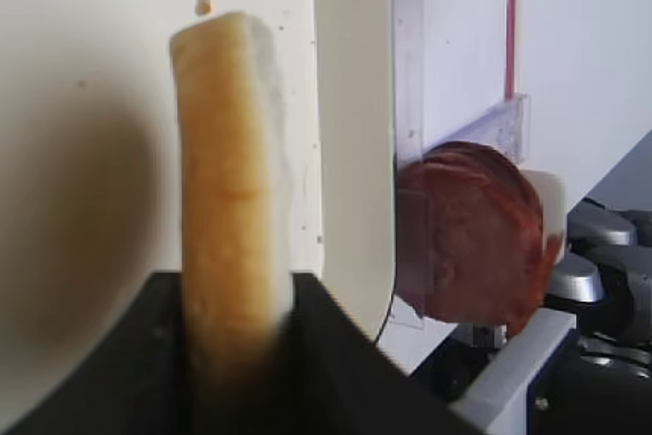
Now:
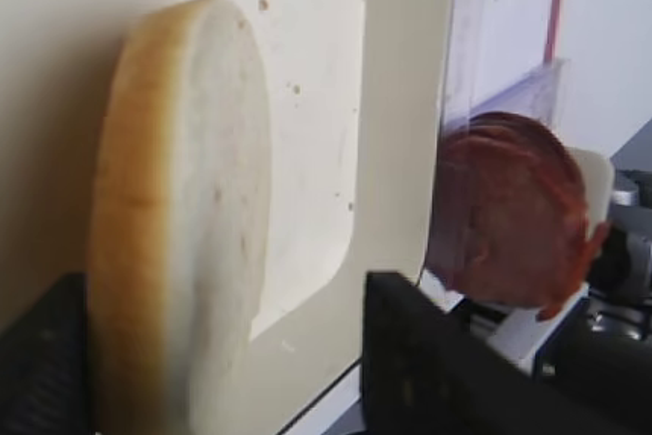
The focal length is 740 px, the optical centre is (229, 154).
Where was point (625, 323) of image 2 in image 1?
[634, 365]
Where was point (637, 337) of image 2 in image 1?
[646, 377]
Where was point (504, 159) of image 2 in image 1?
[458, 182]
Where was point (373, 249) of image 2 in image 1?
[345, 279]
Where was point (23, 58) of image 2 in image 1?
out of view
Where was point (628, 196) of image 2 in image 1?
[625, 236]
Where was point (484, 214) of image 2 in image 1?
[446, 236]
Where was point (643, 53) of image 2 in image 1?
[610, 89]
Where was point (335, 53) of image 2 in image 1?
[290, 92]
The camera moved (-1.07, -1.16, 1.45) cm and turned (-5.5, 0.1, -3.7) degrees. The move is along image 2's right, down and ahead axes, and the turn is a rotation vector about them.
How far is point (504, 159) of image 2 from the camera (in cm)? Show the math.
Match in image 1: (458, 182)
Lens distortion: small
With the camera's turn undone = (458, 182) rotated by (5.5, -0.1, 3.7) degrees = (457, 126)
Parallax in x = 457 - 504 = -47 px
Pixels from centre = 457 - 229 = 228 px
Depth = (focal length × move right - pixels from centre × move ahead) / parallax = (740 × (-1.07) - 228 × 1.45) / (-47) = (-791.8 - 330.6) / (-47) = -1122.4 / (-47) = 23.9 cm
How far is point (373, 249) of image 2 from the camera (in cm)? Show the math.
Match in image 1: (345, 279)
Lens distortion: small
With the camera's turn undone = (345, 279) rotated by (5.5, -0.1, 3.7) degrees = (336, 214)
Parallax in x = 336 - 373 = -37 px
Pixels from centre = 336 - 229 = 107 px
Depth = (focal length × move right - pixels from centre × move ahead) / parallax = (740 × (-1.07) - 107 × 1.45) / (-37) = (-791.8 - 155.15) / (-37) = -946.95 / (-37) = 25.6 cm
